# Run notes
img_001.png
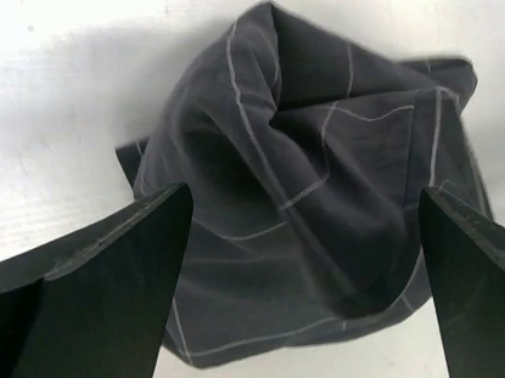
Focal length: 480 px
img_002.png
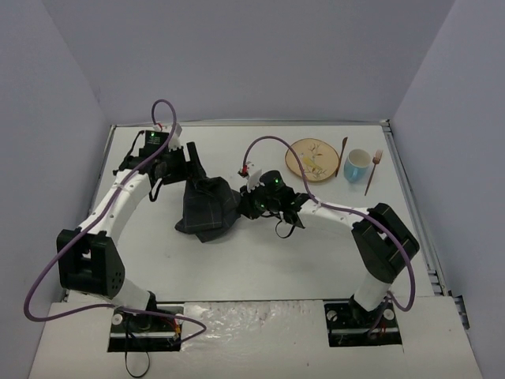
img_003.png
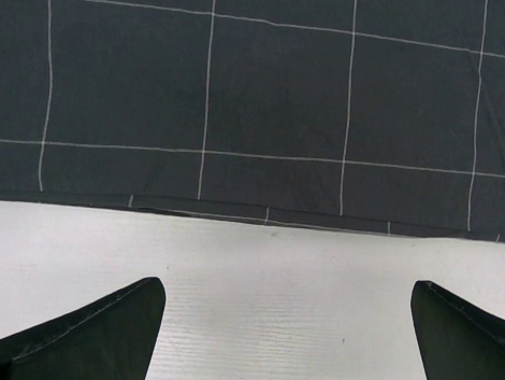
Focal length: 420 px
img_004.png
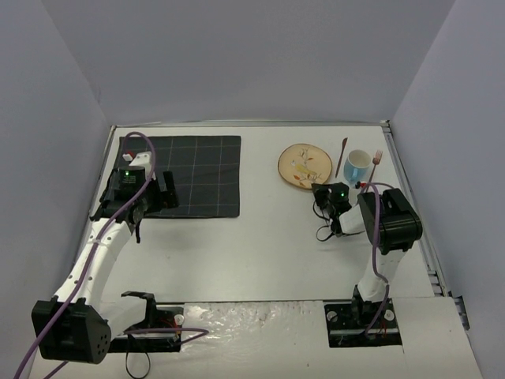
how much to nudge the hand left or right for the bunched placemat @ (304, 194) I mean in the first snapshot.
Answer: Estimate: 0.2cm left.
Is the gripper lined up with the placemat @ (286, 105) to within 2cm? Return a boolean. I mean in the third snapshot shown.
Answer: False
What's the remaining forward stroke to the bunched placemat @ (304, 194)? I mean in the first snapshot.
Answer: About 2.4cm.
